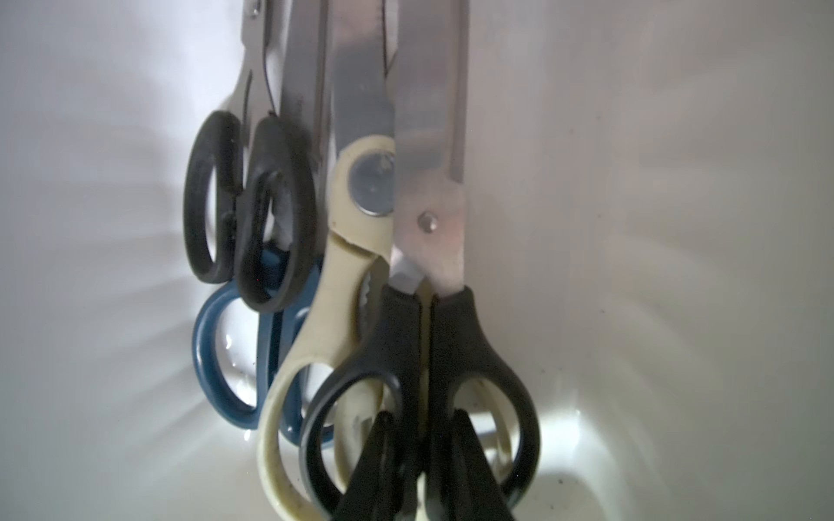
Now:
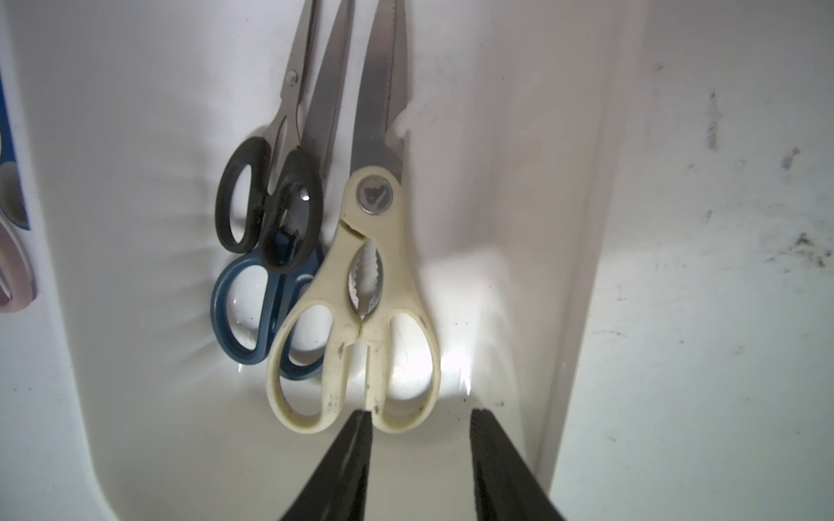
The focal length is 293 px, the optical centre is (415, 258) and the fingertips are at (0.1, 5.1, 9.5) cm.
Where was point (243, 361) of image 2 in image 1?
[244, 425]
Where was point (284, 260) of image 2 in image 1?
[275, 289]
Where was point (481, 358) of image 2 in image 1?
[593, 426]
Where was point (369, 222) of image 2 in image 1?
[374, 229]
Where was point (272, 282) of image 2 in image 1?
[263, 322]
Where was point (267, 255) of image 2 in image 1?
[247, 287]
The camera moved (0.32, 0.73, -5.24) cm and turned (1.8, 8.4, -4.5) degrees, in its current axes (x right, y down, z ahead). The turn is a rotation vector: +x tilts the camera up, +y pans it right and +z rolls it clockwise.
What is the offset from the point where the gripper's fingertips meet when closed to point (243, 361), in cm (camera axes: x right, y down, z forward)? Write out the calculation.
Same point in image 1: (244, 425)
Lens distortion: small
Without the rotation = (244, 425) rotated by (-1.8, -8.4, 4.5) degrees = (161, 439)
Parallax in x = 161 − 243 = -82 px
Pixels from centre = 161 − 415 = -254 px
Depth = (focal length × move right − pixels from centre × move ahead) ÷ parallax = (293 × 0.32 − (-254) × (-5.24)) ÷ (-82) = (93.76 − 1330.96) ÷ (-82) = -1237.2 ÷ (-82) = 15.1 cm
Right of the camera ≈ -8.9 cm
Down from the camera ≈ 4.9 cm
Offset = (right, down, depth) − fingertips = (-8.9, 4.9, 15.1) − (0.1, 5.1, 9.5) = (-9.0, -0.2, 5.6) cm
Is that point where the fingertips would close? no
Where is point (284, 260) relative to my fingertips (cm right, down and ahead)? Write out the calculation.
Same point in image 1: (275, 289)
Lens distortion: small
Without the rotation = (275, 289) rotated by (-1.8, -8.4, 4.5) degrees = (215, 288)
Parallax in x = 215 − 284 = -69 px
Pixels from centre = 215 − 415 = -200 px
Depth = (focal length × move right − pixels from centre × move ahead) ÷ parallax = (293 × 0.32 − (-200) × (-5.24)) ÷ (-69) = (93.76 − 1048) ÷ (-69) = -954.24 ÷ (-69) = 13.8 cm
Right of the camera = (x − centre x) × depth ÷ focal length = (284 − 415) × 13.8 ÷ 293 = -6.2 cm
Down from the camera = (y − centre y) × depth ÷ focal length = (260 − 258) × 13.8 ÷ 293 = 0.1 cm
Offset = (right, down, depth) − fingertips = (-6.2, 0.1, 13.8) − (0.1, 5.1, 9.5) = (-6.3, -5.0, 4.3) cm
Is that point where the fingertips would close? no
